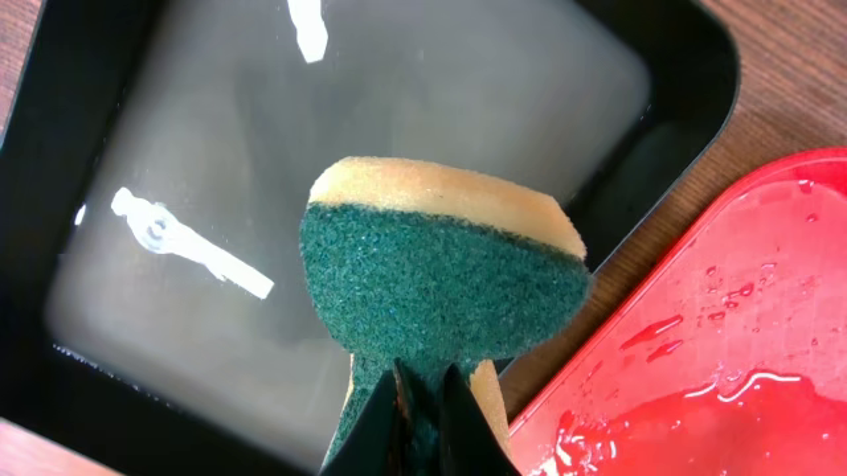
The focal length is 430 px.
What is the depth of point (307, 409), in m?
0.220
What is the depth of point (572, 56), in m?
0.159
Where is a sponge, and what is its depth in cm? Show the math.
Location: (447, 278)
Opposite edges: (315, 308), (586, 296)
Apparent size = √((586 − 315)² + (308 − 296)²) = 271 px
Actual size ≈ 5.5 cm
Distance = focal length × actual size / apparent size = 430 × 5.5 / 271 = 8.7 cm
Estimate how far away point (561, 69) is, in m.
0.160
